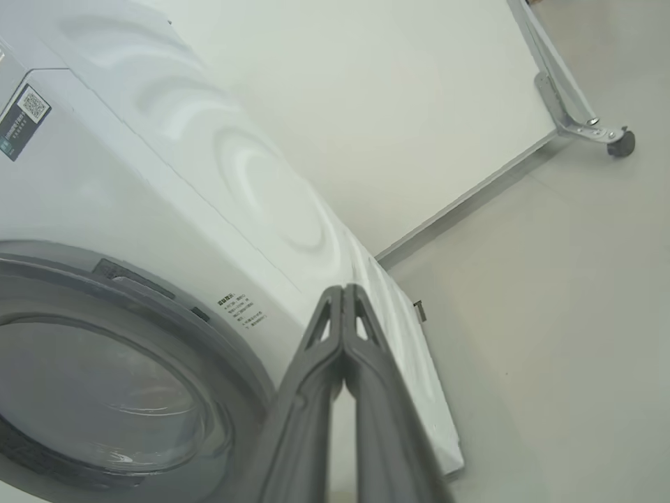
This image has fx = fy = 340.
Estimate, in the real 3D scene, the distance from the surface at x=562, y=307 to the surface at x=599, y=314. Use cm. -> Approx. 6.3 cm
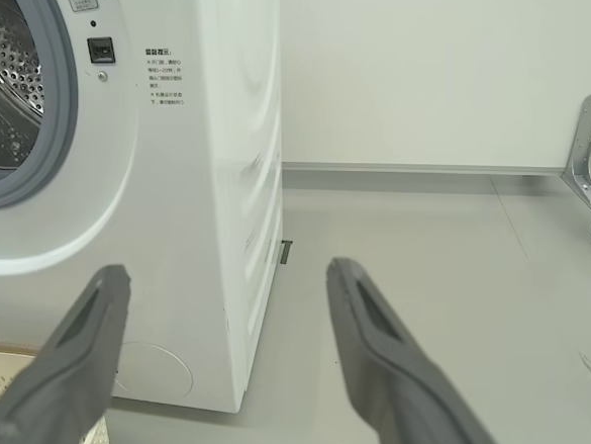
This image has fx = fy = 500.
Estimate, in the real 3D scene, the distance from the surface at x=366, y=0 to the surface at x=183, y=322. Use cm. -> Approx. 71.9 cm
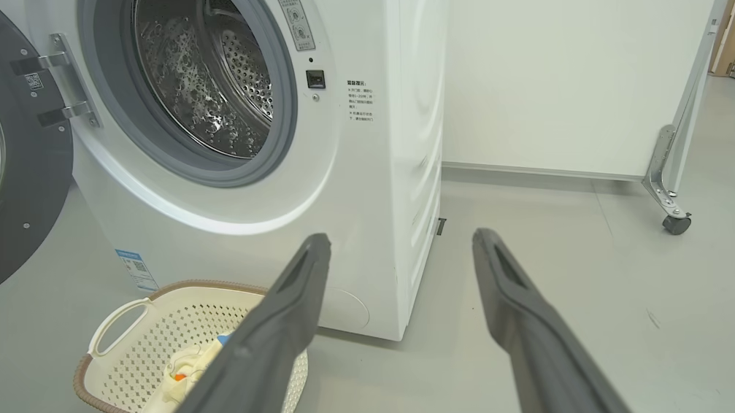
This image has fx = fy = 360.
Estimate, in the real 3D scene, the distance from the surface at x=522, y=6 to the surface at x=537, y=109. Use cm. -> Approx. 26.7 cm
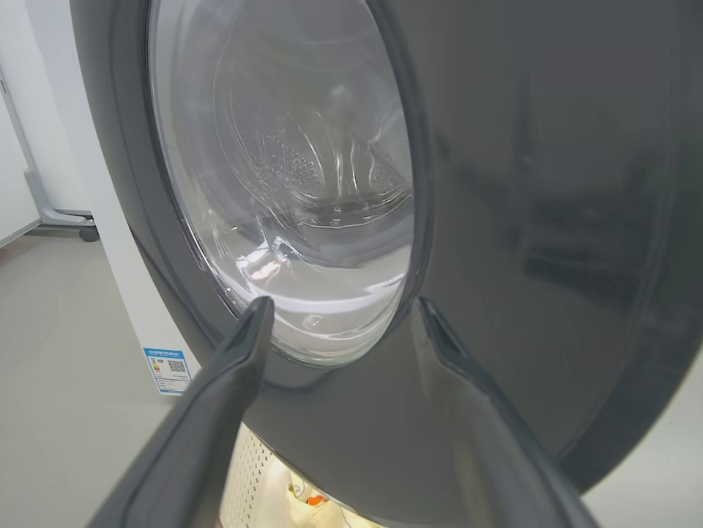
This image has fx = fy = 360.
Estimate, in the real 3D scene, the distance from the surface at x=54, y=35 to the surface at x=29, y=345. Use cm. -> Approx. 70.0 cm
